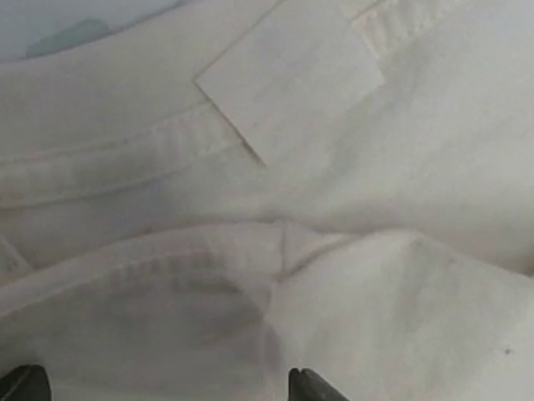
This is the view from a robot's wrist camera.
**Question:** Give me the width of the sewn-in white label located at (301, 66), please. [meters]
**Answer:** 0.031

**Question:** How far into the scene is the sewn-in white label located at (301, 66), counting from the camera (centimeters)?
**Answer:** 13.6

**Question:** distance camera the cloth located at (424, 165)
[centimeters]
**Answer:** 15.0

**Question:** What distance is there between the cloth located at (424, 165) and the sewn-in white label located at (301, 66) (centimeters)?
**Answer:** 3.7

